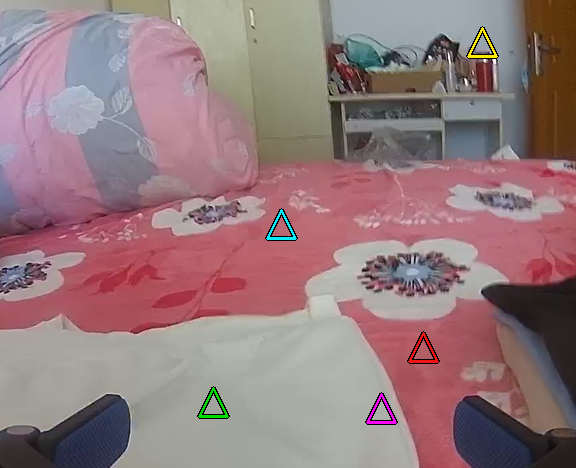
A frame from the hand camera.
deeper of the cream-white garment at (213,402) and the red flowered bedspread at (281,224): the red flowered bedspread
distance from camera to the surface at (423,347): 42 cm
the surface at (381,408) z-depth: 29 cm
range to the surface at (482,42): 241 cm
